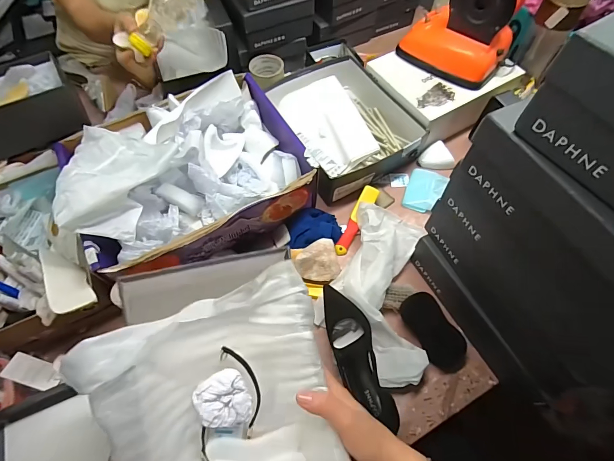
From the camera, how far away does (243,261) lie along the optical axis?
0.398m

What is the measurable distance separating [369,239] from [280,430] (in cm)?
35.2

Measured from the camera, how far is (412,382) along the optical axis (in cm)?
54.6

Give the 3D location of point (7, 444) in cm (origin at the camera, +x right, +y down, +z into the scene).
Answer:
(-40.4, 28.8, 45.9)

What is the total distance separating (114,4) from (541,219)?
1.134 m

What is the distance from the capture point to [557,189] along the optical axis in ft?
1.067

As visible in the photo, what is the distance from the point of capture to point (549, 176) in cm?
32.8

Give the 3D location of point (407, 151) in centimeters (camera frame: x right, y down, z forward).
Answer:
(21.3, -16.6, 72.2)

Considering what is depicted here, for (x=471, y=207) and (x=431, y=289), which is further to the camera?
(x=431, y=289)

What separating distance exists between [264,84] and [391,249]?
51.2cm

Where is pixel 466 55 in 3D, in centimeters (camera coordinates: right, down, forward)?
(34.4, -37.8, 73.6)

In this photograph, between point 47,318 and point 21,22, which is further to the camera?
point 21,22

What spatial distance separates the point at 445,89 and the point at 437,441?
109.6 cm

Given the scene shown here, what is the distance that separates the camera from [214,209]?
0.602m

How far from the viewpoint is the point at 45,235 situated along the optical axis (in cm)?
66.4

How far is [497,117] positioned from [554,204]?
0.346 feet

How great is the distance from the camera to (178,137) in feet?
2.084

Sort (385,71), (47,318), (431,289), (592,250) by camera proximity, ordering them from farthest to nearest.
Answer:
(385,71), (431,289), (47,318), (592,250)

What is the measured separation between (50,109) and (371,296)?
2.578 ft

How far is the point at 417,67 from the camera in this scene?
0.785m

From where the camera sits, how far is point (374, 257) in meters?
0.622

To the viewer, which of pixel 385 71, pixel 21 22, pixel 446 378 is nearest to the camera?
pixel 446 378

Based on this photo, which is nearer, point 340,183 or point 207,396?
point 207,396
